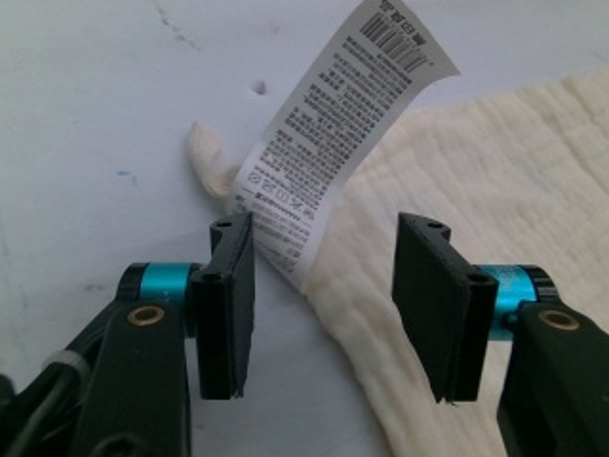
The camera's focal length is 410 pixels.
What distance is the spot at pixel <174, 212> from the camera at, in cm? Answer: 12.2 centimetres.
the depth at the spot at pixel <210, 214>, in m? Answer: 0.125 metres.
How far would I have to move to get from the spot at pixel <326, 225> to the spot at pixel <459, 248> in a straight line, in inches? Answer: 2.0 inches.
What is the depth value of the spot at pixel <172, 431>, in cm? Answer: 4.7 centimetres.
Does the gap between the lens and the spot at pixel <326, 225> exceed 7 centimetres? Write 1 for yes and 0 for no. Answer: 1
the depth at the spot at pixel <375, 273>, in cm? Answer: 13.1 centimetres.
